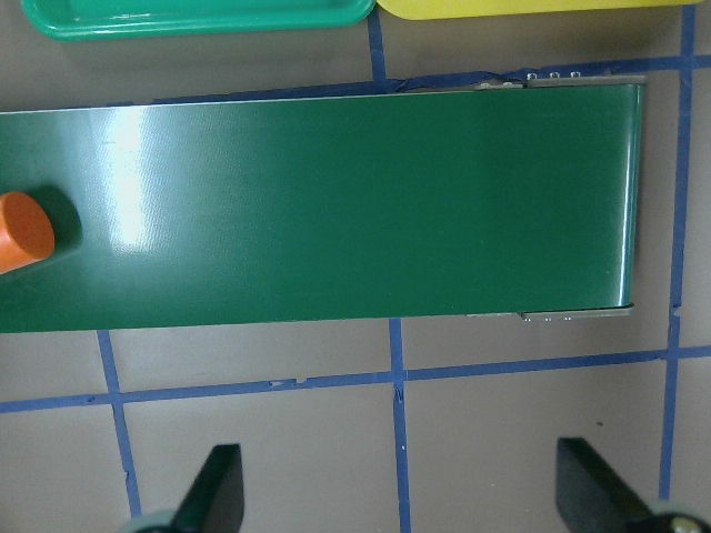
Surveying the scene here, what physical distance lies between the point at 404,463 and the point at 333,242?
232 mm

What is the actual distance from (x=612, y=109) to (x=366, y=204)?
0.564ft

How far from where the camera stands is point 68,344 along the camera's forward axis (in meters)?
0.437

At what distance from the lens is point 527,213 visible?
13.74 inches

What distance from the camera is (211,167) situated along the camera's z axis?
0.342 metres

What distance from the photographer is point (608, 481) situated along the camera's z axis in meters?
0.119

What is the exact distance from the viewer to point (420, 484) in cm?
47.0

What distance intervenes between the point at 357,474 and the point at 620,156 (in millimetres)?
339

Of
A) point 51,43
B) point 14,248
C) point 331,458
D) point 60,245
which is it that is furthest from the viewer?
point 331,458

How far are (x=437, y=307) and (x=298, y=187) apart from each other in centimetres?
12.6

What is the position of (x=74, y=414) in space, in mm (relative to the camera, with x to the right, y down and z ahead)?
(-248, 130, 452)

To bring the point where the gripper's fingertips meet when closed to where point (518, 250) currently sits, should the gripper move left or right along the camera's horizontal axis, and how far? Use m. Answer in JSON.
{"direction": "right", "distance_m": 0.098}

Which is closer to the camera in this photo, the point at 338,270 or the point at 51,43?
the point at 338,270

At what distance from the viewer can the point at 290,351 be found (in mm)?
441

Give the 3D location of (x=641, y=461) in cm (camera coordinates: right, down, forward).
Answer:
(25.8, 17.7, 46.7)

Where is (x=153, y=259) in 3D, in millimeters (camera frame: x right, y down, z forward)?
(-140, -5, 354)

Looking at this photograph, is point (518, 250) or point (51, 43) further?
point (51, 43)

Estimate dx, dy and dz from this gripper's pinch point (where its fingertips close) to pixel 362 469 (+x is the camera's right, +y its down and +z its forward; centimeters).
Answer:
(-0.7, 12.5, 30.6)

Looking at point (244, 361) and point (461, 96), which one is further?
point (244, 361)

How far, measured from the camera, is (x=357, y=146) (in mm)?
339

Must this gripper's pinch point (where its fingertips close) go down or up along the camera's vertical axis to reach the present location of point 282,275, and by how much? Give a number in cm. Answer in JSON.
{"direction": "up", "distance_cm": 5.1}

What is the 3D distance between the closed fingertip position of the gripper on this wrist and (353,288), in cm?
20.3

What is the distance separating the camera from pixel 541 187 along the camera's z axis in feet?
1.134

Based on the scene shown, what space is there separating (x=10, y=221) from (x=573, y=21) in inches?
16.35

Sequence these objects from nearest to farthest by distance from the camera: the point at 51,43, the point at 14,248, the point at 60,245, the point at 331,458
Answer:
1. the point at 14,248
2. the point at 60,245
3. the point at 51,43
4. the point at 331,458

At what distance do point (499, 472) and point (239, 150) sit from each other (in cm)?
35.8

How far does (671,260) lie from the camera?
428 millimetres
